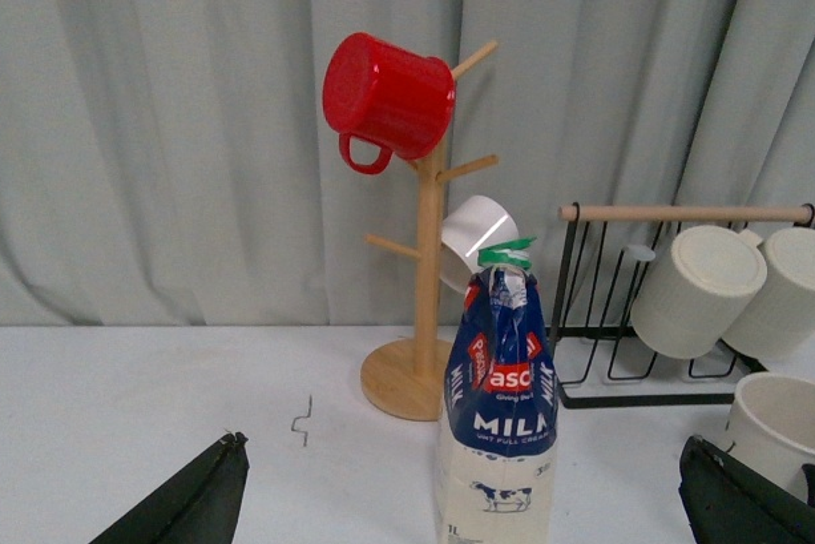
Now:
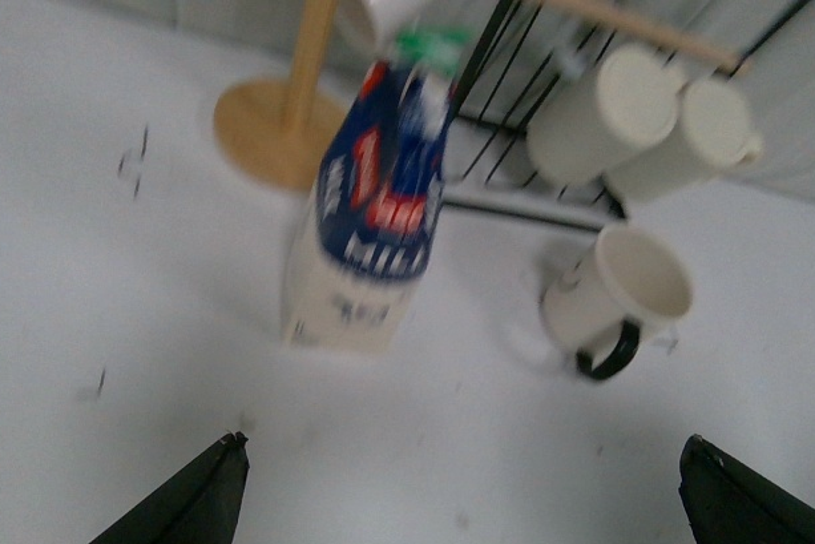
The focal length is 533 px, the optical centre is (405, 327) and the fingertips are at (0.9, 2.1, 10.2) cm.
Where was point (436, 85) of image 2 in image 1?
[514, 276]
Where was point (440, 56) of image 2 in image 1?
[513, 257]
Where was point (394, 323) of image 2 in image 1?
[544, 512]
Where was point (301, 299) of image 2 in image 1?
[448, 496]
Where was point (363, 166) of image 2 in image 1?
[478, 361]
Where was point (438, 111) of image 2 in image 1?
[520, 291]
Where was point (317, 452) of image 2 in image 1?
out of view
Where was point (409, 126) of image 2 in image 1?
[500, 308]
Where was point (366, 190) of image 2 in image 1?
[482, 375]
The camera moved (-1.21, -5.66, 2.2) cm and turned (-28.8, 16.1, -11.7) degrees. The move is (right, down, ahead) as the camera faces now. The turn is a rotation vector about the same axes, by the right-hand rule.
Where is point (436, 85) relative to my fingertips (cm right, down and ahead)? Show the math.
In image 1: (514, 276)
Lens distortion: small
With the camera's turn undone = (514, 276) rotated by (28.8, -16.1, 11.7) degrees = (407, -18)
Shift in y = -18 − 85 = -103 px
Pixels from centre = -18 − 327 = -345 px
Depth = (focal length × move down − pixels from centre × move ahead) ÷ shift = (533 × (-5.66) − (-345) × 2.2) ÷ (-103) = (-3016.78 − (-759)) ÷ (-103) = -2257.78 ÷ (-103) = 21.9 cm
Right of the camera = (x − centre x) × depth ÷ focal length = (436 − 405) × 21.9 ÷ 533 = 1.3 cm
Down from the camera = (y − centre y) × depth ÷ focal length = (85 − 327) × 21.9 ÷ 533 = -9.9 cm
Offset = (right, down, depth) − fingertips = (1.3, -9.9, 21.9) − (0.9, 2.1, 10.2) = (0.4, -12.0, 11.7) cm
Between the fingers? no
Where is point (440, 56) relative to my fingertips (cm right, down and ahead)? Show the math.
In image 1: (513, 257)
Lens distortion: small
With the camera's turn undone = (513, 257) rotated by (28.8, -16.1, 11.7) degrees = (412, -44)
Shift in y = -44 − 56 = -100 px
Pixels from centre = -44 − 327 = -371 px
Depth = (focal length × move down − pixels from centre × move ahead) ÷ shift = (533 × (-5.66) − (-371) × 2.2) ÷ (-100) = (-3016.78 − (-816.2)) ÷ (-100) = -2200.58 ÷ (-100) = 22.0 cm
Right of the camera = (x − centre x) × depth ÷ focal length = (440 − 405) × 22.0 ÷ 533 = 1.4 cm
Down from the camera = (y − centre y) × depth ÷ focal length = (56 − 327) × 22.0 ÷ 533 = -11.2 cm
Offset = (right, down, depth) − fingertips = (1.4, -11.2, 22.0) − (0.9, 2.1, 10.2) = (0.5, -13.3, 11.8) cm
Between the fingers? no
